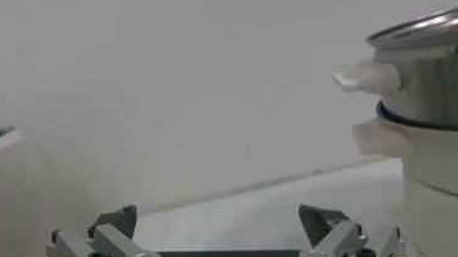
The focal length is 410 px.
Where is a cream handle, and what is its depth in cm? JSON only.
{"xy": [373, 78], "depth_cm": 34.9}
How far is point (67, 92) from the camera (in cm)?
73.6
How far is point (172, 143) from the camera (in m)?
0.732
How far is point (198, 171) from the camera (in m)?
0.737
